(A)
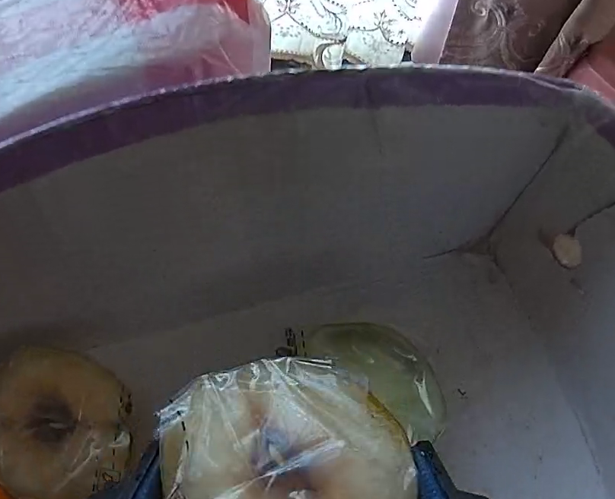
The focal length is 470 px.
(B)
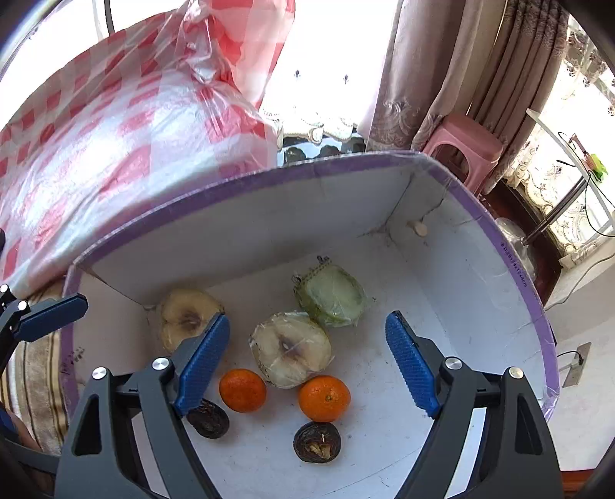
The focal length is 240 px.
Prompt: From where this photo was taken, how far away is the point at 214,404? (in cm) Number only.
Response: 15.5

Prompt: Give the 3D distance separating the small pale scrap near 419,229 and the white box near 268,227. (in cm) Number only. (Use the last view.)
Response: 14.8

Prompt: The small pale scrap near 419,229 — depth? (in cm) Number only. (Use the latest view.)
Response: 22.0

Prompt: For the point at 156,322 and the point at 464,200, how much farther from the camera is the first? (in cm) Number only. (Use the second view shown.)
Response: 4.3

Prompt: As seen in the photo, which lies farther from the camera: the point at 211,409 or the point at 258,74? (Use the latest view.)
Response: point at 258,74

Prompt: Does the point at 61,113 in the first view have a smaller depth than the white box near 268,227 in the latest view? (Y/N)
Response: Y

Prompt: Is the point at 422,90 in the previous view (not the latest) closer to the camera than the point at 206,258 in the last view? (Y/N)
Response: Y

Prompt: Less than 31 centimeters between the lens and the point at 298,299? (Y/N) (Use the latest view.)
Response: Y

